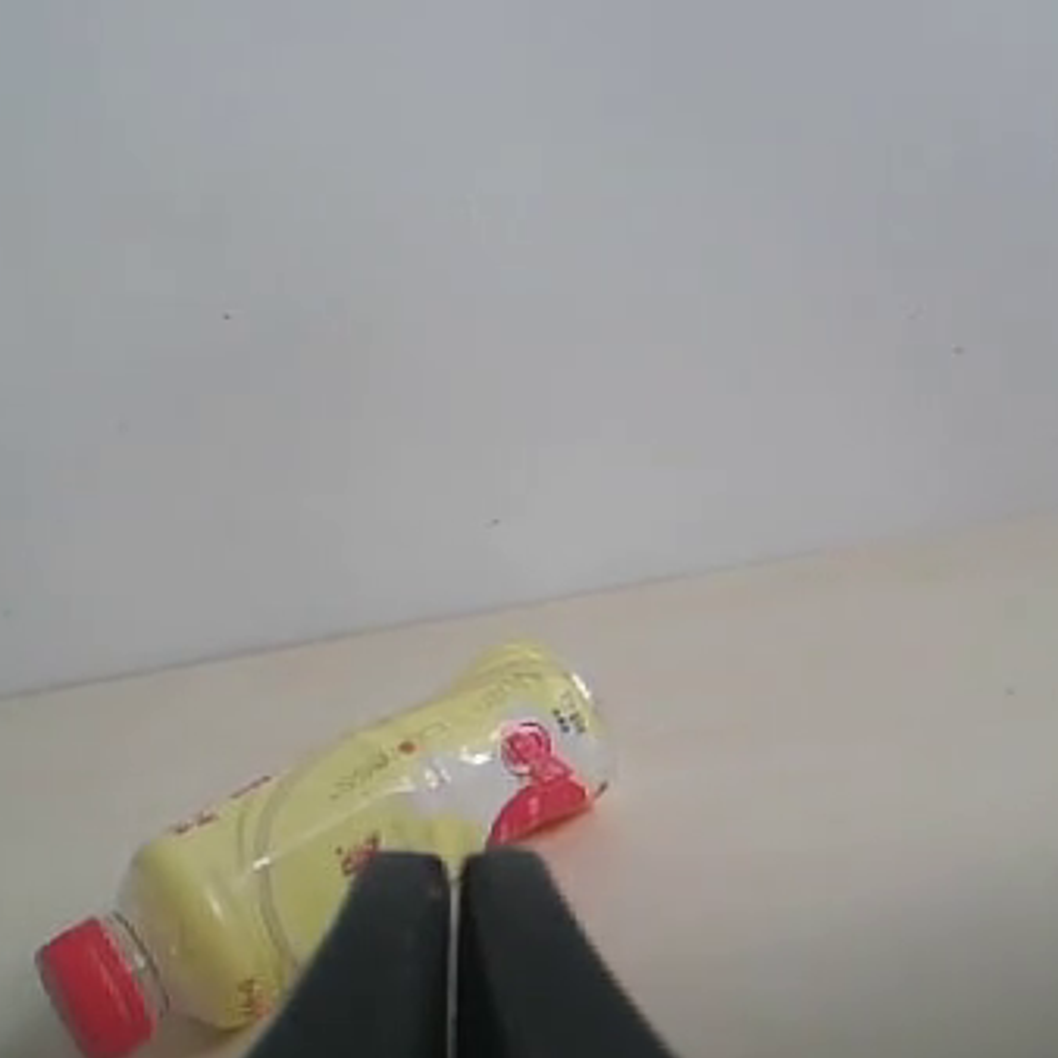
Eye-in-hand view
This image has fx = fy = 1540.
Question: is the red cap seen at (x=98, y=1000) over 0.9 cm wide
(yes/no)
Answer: Yes

